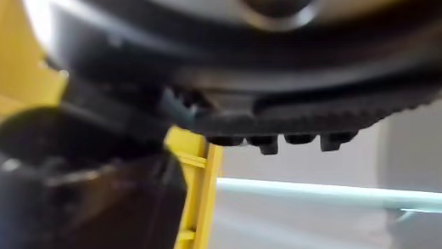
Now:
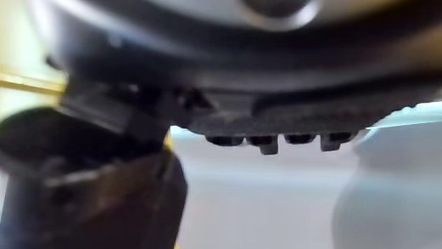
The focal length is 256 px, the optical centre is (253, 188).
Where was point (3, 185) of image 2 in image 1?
moved
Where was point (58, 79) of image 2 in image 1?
hidden
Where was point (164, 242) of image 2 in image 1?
on the gripper
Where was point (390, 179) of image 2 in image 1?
out of view
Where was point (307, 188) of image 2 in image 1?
out of view
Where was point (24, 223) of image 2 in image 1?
on the gripper
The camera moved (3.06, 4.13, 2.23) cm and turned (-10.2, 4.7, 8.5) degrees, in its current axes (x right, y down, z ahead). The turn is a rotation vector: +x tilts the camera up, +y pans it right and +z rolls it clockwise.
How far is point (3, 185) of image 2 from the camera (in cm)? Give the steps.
In image 1: it moved, so can't triangulate
Estimated depth ≈ 3.5 cm
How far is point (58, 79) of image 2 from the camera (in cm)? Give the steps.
In image 1: hidden, so can't triangulate
Estimated depth ≈ 30.0 cm
